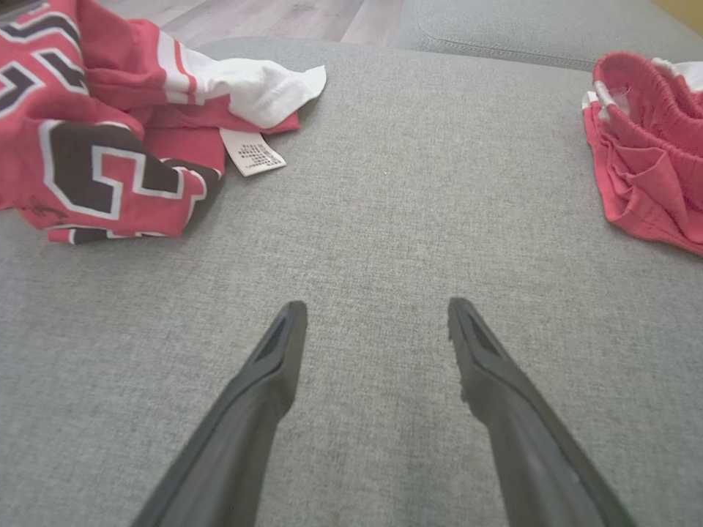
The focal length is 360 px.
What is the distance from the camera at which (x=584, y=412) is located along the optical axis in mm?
119

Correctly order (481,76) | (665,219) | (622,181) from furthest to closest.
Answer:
1. (481,76)
2. (622,181)
3. (665,219)

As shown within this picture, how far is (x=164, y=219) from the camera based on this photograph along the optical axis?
0.513 ft

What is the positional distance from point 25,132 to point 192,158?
0.224 feet

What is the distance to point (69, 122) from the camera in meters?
0.13

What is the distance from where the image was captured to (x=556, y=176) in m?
0.20

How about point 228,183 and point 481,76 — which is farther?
point 481,76

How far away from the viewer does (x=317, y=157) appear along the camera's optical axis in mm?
210

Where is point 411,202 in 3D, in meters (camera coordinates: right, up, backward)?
(0.031, 0.031, -0.184)

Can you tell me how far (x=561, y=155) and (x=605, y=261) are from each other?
0.276ft

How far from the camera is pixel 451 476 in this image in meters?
0.11

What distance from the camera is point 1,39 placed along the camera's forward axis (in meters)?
0.13

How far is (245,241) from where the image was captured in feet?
0.55

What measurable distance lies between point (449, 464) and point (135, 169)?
156 millimetres

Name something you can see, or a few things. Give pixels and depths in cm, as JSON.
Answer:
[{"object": "shorts", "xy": [676, 191], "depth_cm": 15.0}]

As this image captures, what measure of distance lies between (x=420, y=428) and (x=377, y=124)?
0.19m

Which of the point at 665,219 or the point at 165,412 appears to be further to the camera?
the point at 665,219

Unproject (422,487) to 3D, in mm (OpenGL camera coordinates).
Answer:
(23, -72, -109)
